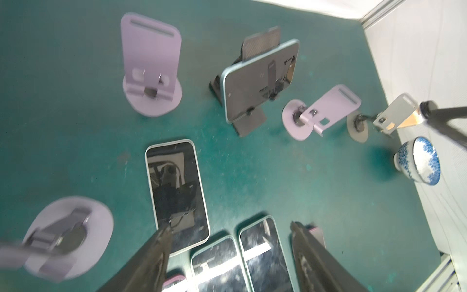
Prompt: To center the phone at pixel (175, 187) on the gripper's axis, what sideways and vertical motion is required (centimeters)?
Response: Shift 8.1 cm left and 8.2 cm down.

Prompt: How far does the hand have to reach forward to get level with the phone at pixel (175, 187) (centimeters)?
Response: 13.2 cm.

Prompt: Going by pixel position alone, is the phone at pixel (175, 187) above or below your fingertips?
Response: The phone at pixel (175, 187) appears above the fingertips in the image.

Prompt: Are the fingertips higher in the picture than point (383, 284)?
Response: Yes.

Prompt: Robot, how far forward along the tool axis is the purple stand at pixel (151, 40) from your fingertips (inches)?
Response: 5.6 in in the pointing direction.

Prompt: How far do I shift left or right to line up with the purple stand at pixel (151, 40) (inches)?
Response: My estimate is 3.2 in left.

